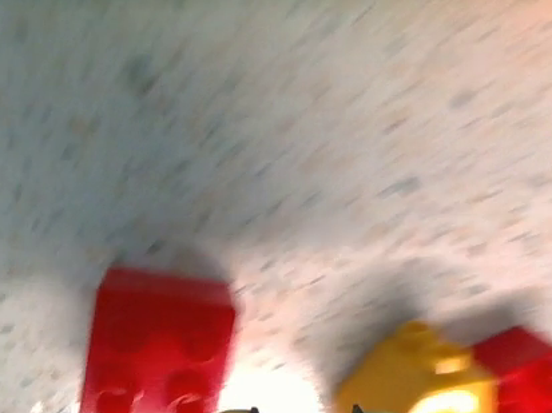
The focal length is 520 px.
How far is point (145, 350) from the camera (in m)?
0.113
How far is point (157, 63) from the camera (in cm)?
12.0
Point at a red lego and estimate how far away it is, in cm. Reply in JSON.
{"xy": [161, 326], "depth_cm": 11.4}
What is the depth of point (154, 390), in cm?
11.5
